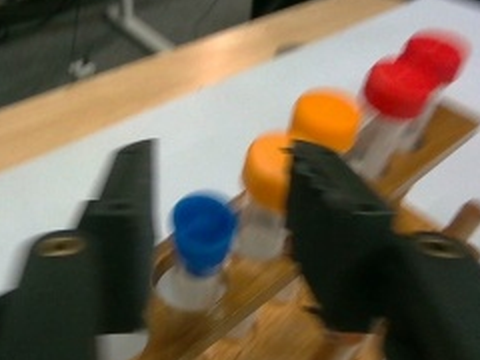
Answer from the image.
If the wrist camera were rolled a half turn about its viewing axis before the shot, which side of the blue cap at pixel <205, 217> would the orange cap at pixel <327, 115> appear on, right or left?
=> left
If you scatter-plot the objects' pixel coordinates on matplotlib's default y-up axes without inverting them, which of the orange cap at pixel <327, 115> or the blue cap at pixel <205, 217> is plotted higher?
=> the blue cap
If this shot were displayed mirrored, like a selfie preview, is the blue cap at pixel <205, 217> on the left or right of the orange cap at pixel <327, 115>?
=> right
